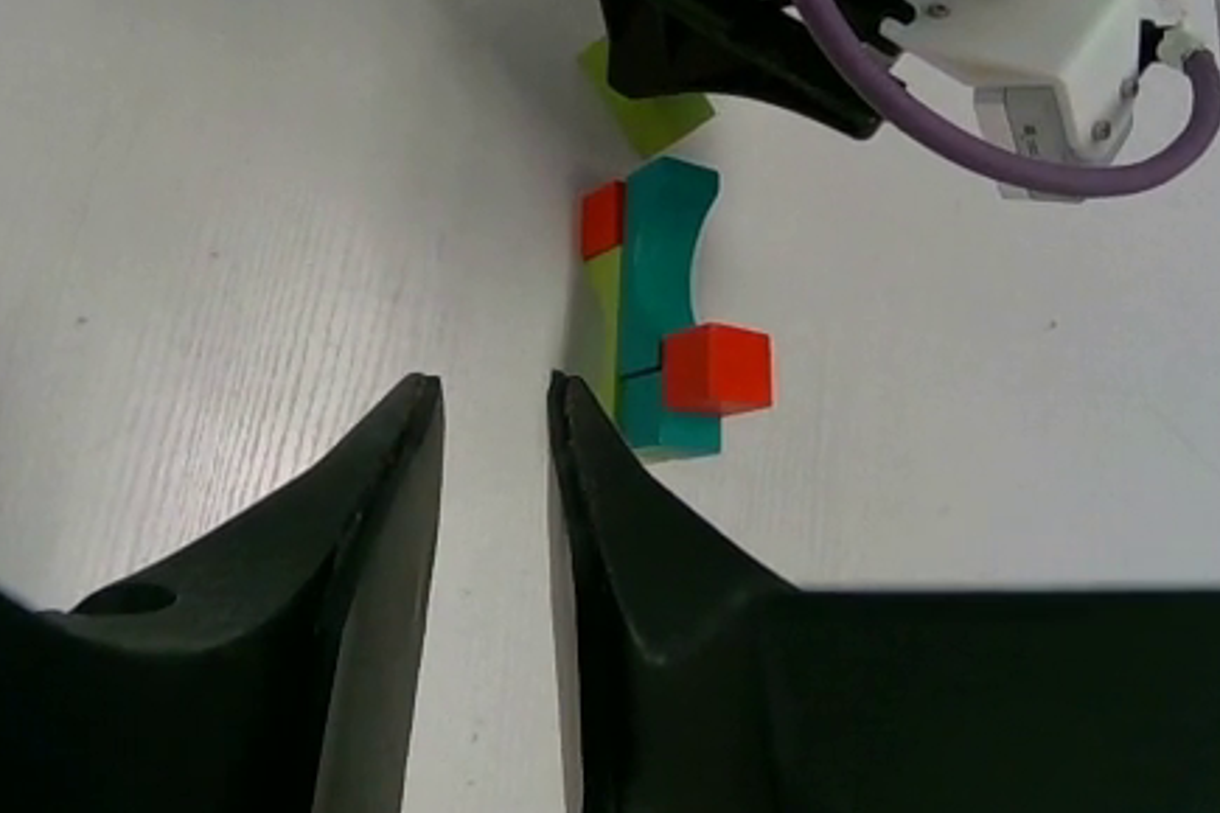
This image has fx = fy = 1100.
| grip width for the red cube | 0.03 meters |
| straight-line distance the red cube near x=719, y=368 to the teal arch near x=668, y=267 | 0.05 meters |
| viewer distance to the red cube | 0.34 meters |
